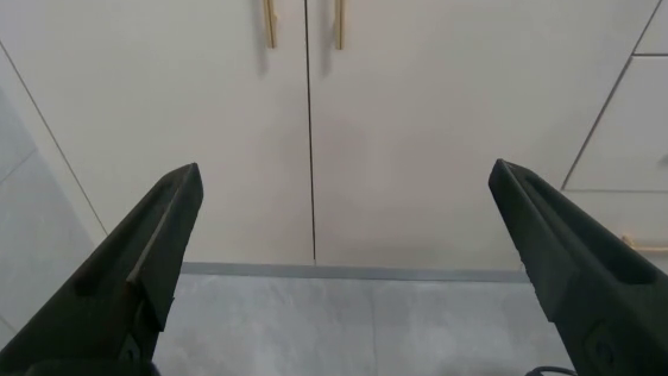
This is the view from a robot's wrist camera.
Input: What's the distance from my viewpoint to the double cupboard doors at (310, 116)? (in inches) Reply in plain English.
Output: Maybe 21.0 in.
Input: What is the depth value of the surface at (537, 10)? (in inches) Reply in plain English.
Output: Approximately 17.5 in.
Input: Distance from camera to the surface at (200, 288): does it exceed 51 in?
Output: no
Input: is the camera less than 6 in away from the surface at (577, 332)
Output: yes
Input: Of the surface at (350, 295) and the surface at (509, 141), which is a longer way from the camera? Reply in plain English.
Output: The surface at (350, 295) is the more distant one.
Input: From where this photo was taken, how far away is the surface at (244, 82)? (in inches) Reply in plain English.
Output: Estimated at 19.8 in.
